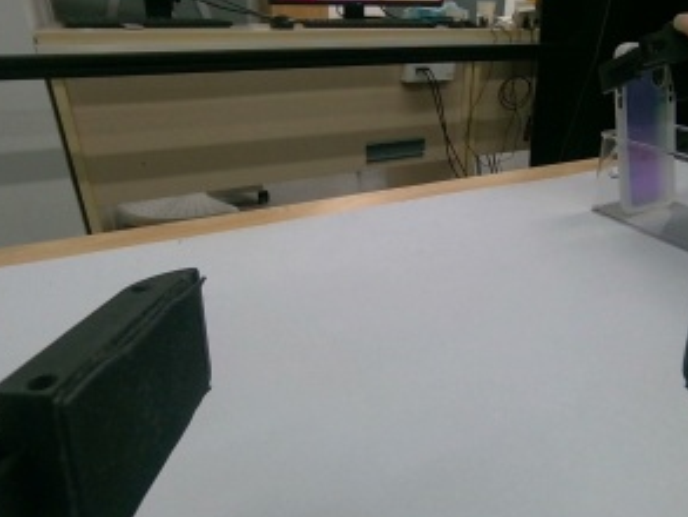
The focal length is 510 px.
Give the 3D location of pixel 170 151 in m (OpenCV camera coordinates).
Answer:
(-0.462, -0.287, 1.410)

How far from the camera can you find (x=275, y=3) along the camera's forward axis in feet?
5.62

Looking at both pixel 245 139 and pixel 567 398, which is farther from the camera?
pixel 245 139

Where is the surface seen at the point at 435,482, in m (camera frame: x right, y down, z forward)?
(0.036, 0.089, 0.199)

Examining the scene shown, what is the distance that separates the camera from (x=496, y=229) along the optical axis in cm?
42.9

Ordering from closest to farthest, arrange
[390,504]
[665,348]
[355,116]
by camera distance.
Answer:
1. [390,504]
2. [665,348]
3. [355,116]

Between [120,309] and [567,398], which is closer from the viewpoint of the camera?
[120,309]

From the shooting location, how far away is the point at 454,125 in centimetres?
167.6

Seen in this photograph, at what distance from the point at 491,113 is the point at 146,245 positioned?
5.000ft

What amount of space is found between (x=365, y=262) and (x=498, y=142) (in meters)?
1.54

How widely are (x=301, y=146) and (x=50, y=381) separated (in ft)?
4.96

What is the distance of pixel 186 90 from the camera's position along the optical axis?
1356 millimetres

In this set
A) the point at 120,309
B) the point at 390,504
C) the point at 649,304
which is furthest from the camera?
the point at 649,304

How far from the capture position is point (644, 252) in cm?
37.7

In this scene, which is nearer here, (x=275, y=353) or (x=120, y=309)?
(x=120, y=309)

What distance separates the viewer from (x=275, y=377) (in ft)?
0.87

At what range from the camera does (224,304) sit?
333 millimetres

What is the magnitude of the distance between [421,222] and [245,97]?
1.10 meters

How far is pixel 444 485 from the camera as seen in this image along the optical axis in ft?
0.65

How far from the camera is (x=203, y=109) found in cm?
139.1

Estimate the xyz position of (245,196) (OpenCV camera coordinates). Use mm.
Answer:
(-412, -264, 2203)

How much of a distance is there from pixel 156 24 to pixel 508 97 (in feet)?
3.67

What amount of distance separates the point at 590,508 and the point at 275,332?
0.607 ft
